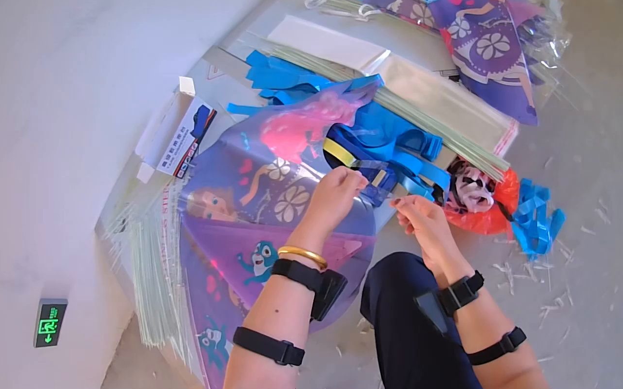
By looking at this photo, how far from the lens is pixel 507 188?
2.609 ft

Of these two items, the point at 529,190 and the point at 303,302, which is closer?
the point at 303,302

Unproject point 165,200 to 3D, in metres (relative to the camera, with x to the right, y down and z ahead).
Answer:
(-0.430, 0.010, 0.807)

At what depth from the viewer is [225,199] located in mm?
703

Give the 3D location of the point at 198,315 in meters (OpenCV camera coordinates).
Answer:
(-0.296, 0.299, 0.681)

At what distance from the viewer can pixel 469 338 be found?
0.337 meters

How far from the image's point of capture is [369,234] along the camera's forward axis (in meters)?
0.582

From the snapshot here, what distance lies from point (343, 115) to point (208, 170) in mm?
374

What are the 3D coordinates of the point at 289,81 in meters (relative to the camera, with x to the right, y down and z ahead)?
(-0.061, -0.291, 0.737)

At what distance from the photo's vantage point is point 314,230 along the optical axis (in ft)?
1.229

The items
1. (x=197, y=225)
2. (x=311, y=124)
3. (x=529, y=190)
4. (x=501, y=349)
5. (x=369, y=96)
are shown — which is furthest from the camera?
(x=529, y=190)

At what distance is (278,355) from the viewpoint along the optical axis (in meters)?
0.283

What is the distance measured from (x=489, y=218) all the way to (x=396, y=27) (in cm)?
63.1

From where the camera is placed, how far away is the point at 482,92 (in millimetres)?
559

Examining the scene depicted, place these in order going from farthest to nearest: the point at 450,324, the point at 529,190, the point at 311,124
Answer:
1. the point at 529,190
2. the point at 311,124
3. the point at 450,324

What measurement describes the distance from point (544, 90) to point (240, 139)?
0.741 metres

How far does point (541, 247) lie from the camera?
32.15 inches

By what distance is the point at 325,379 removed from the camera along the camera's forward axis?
99.0 cm

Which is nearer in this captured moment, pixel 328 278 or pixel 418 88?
pixel 328 278

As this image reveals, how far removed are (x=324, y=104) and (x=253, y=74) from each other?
0.274 metres

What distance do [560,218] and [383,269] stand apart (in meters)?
0.832

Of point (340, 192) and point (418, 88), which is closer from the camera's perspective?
point (340, 192)

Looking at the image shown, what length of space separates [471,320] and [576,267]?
854 millimetres
